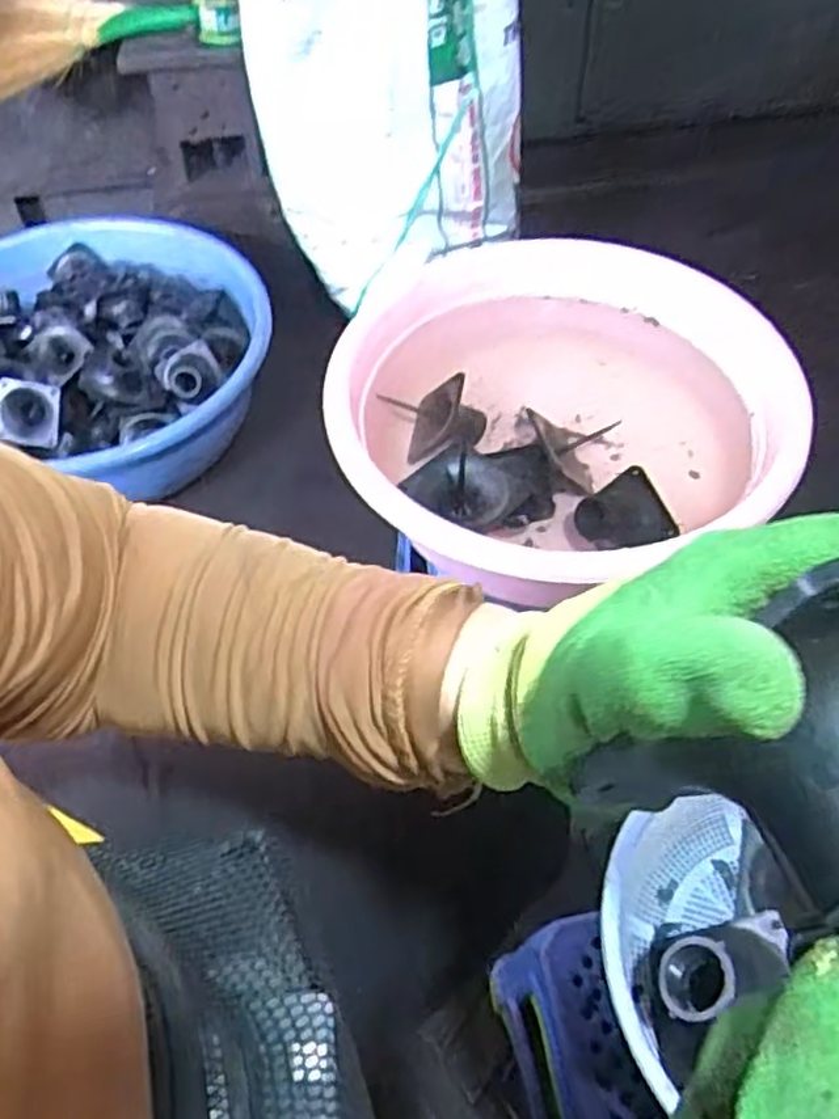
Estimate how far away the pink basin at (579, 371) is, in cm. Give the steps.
Edge pixels: (323, 423), (814, 423)
Real size ~ 49.3 cm
Size in pixels = 814 - 323 = 491 px
Focal length ~ 850 px
Distance = focal length * real size / size in pixels = 850 * 49.3 / 491 = 85.3 cm
